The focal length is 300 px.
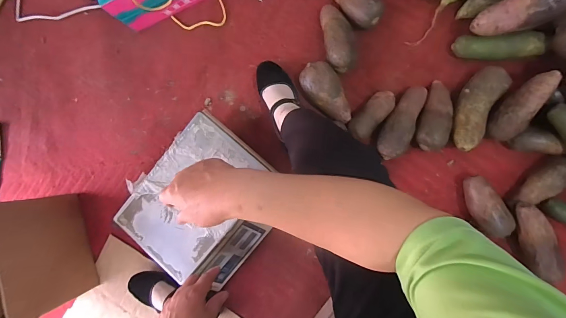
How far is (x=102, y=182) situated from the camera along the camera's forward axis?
2.789ft

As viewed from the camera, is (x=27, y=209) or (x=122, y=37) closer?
(x=27, y=209)

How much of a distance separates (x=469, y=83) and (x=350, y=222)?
1.937 ft

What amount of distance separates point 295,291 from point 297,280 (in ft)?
0.093

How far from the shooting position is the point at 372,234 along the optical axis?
274 millimetres

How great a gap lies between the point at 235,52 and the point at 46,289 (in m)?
0.712

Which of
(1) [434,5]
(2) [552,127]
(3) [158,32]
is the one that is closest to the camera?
(2) [552,127]

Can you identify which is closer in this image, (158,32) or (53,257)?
(53,257)

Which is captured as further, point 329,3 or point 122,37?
point 122,37

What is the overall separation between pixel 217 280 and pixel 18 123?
0.742 m

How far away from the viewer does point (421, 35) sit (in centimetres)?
73.4

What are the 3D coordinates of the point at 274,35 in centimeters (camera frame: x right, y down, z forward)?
(-2.1, -31.7, 78.0)

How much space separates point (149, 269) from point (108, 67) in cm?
57.5

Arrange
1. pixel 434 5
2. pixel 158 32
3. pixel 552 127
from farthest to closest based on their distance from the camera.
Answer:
pixel 158 32
pixel 434 5
pixel 552 127

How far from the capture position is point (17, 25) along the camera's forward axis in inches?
35.43

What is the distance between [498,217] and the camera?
0.647m

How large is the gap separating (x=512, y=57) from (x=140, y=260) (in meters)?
1.038

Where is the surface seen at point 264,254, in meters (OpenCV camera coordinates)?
(-0.047, 0.246, 0.781)

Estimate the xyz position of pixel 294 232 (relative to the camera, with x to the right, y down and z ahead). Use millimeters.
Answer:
(11, 68, 283)

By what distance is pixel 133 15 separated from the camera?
757 millimetres

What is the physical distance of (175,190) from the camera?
33.1cm

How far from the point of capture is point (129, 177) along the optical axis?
0.828 metres

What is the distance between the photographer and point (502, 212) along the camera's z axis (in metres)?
0.651
